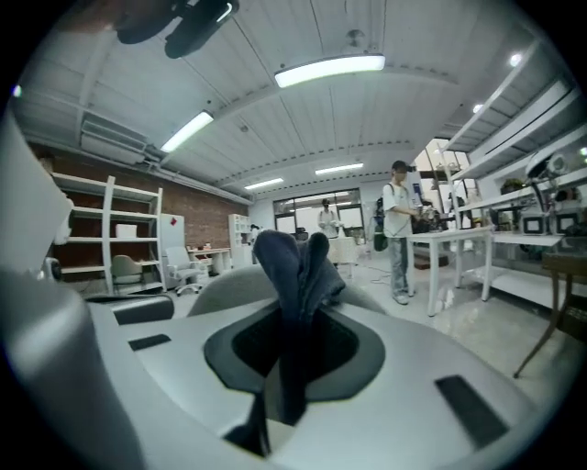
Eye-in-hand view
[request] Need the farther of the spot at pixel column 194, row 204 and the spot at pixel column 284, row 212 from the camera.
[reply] The spot at pixel column 284, row 212, I'd say.
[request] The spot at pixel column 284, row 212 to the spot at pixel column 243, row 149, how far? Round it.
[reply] I'd say 2.9 m.
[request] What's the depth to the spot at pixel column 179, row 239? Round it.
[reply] Estimated at 2.4 m.
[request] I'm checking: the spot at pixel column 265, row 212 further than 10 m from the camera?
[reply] No
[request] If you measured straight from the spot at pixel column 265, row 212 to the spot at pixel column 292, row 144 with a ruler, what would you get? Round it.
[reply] My estimate is 3.1 m.
